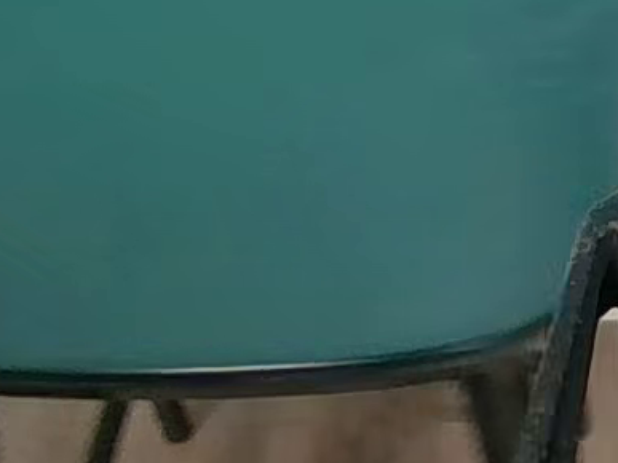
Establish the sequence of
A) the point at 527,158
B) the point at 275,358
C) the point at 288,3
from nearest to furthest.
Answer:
the point at 288,3 < the point at 527,158 < the point at 275,358

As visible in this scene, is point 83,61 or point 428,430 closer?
point 83,61

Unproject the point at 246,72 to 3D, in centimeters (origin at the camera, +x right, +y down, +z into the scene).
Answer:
(-1.4, -3.9, 26.6)

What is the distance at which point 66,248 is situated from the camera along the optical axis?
1.091ft

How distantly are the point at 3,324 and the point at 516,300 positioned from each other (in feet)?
0.565

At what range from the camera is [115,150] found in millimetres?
293

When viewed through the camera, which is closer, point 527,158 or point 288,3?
point 288,3

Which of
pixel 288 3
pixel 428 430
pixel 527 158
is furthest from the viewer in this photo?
pixel 428 430

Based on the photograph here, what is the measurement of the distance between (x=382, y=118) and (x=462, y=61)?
27 millimetres

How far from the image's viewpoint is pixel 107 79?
0.273 m

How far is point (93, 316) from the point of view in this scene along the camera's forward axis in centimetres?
36.0

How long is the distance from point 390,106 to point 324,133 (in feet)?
0.063

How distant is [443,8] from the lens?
253mm

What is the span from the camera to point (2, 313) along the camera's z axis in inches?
14.44

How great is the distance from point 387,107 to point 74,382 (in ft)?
0.601

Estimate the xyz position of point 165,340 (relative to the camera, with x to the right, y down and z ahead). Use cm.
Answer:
(-4.6, 3.7, 36.9)

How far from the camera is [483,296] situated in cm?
35.7

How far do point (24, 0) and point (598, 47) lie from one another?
147 millimetres

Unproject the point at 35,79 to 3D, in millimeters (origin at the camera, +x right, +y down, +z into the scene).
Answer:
(-64, -37, 275)

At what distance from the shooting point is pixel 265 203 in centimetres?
30.6

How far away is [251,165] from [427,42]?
0.062m

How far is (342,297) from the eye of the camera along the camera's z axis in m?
0.342
